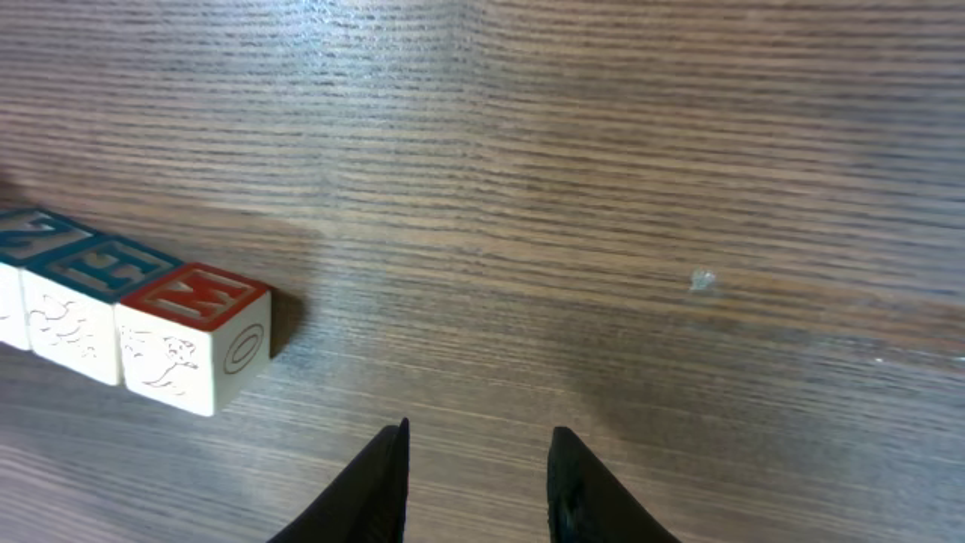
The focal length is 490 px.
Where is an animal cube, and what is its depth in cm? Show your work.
Pixel: (196, 319)
Edge pixels: (116, 310), (267, 361)
Span in pixels = sqrt((267 - 116)**2 + (361 - 310)**2) = 159 px
Real span ~ 4.6 cm
Depth = focal length * real span / span in pixels = 490 * 4.6 / 159 = 14.2 cm
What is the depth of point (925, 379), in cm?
12.3
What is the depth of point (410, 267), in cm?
14.2
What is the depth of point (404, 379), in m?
0.159
